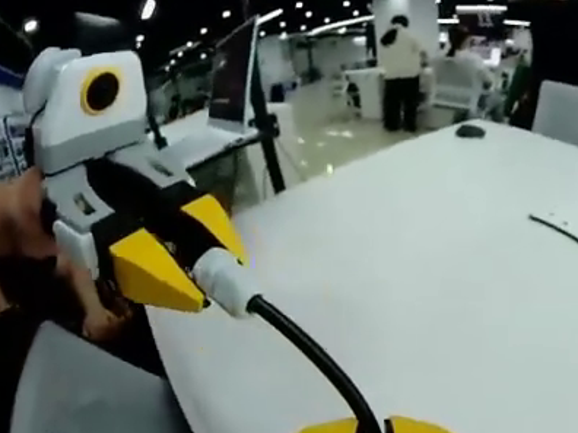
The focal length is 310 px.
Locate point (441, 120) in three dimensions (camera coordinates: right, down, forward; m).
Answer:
(1.682, -1.189, 3.165)

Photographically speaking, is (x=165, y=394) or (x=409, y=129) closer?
(x=165, y=394)

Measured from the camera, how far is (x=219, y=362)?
1.047ft

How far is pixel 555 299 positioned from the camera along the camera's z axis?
0.255m

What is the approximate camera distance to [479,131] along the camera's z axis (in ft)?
2.637

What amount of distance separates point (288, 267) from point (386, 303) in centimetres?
15.8

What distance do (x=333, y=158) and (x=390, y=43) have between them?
155.5 cm

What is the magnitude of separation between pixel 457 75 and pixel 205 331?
325.3 cm

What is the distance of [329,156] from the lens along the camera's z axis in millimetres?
3269

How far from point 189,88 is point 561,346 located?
590.7 cm

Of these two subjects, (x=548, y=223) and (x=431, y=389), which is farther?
(x=548, y=223)

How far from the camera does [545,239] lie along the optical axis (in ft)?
1.148

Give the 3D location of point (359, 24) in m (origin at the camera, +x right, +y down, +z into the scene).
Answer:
(1.124, -3.932, 5.246)

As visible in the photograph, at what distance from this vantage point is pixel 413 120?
3422mm

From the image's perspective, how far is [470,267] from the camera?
34.6cm

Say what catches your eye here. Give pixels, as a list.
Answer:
- small white cable gland (221,280)
- short black cable (316,360)

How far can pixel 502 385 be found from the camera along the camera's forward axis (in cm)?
19.9

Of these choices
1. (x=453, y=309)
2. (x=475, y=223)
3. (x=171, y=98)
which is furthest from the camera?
(x=171, y=98)
